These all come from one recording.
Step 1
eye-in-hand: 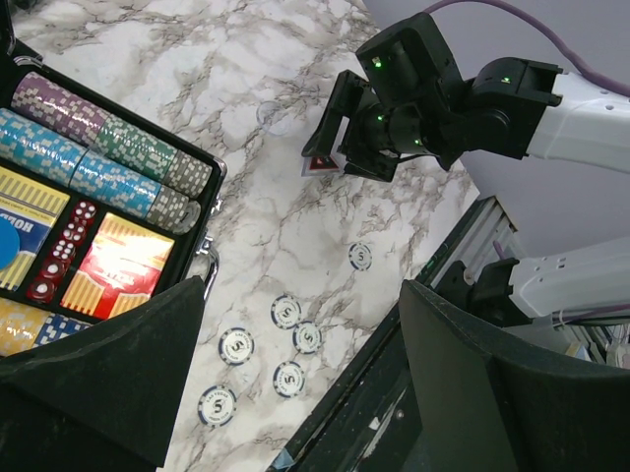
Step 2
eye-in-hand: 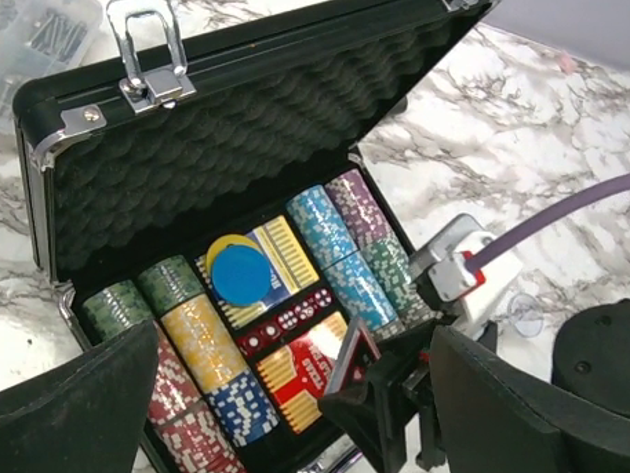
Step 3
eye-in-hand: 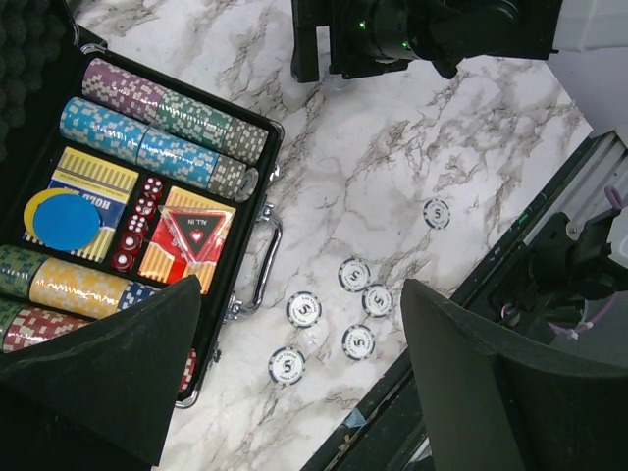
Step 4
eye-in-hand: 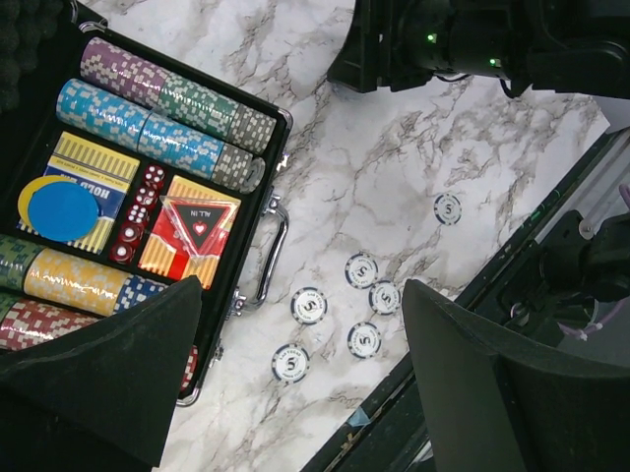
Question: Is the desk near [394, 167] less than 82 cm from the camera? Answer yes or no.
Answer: Yes

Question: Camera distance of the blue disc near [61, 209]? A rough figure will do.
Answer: 31 cm

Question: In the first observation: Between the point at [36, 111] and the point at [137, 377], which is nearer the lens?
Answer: The point at [137, 377]

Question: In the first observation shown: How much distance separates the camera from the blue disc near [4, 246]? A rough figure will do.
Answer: 30 cm

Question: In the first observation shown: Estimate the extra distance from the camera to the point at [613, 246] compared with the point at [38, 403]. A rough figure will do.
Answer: 34 cm

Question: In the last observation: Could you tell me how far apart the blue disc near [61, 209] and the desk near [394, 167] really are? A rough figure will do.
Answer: 35 cm

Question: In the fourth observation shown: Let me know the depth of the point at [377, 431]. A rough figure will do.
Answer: 43 cm

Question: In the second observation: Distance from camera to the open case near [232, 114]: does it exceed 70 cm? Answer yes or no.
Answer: No

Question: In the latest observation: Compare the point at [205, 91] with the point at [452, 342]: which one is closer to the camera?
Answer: The point at [452, 342]

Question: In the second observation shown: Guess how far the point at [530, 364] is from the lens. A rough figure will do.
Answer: 59 cm

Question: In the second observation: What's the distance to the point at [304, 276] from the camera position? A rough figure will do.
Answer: 47 cm

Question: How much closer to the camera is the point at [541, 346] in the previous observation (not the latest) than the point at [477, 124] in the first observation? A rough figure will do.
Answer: 24 cm

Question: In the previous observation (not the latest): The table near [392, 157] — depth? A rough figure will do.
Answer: 50 cm

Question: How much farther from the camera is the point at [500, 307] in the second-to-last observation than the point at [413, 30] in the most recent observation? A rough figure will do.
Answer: 18 cm

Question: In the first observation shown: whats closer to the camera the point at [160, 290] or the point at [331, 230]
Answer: The point at [160, 290]

